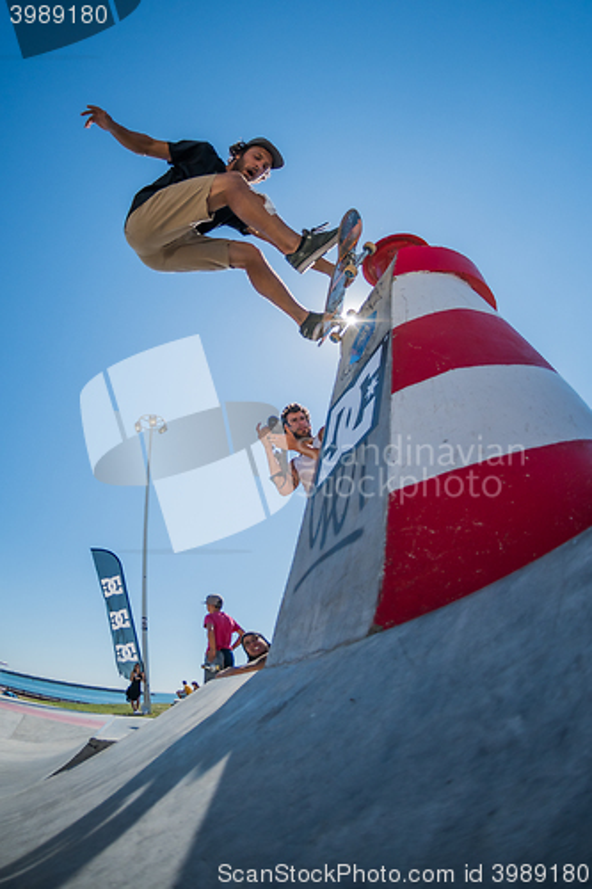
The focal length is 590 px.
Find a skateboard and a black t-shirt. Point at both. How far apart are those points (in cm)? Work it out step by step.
Skateboard: at (344, 274), depth ~ 281.0 cm
Black t-shirt: at (189, 169), depth ~ 310.8 cm
Gap across the image ~ 101.6 cm
Depth gap = 310.8 - 281.0 = 29.8 cm
Total distance = sqrt(gap across the image**2 + depth gap**2) = sqrt(101.6**2 + 29.8**2) = 105.9 cm
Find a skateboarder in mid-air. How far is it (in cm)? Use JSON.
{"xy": [214, 207], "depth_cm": 293.4}
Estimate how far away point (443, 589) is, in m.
1.529
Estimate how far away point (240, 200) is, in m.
2.819
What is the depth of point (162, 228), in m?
3.013
